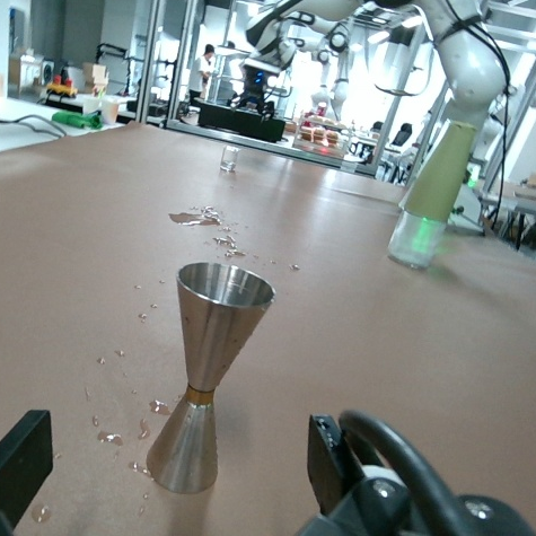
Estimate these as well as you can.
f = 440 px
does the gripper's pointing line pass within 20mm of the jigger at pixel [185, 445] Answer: no
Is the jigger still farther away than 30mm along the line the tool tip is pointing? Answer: yes
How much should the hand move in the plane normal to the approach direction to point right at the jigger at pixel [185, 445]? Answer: left by 2mm, down by 40mm
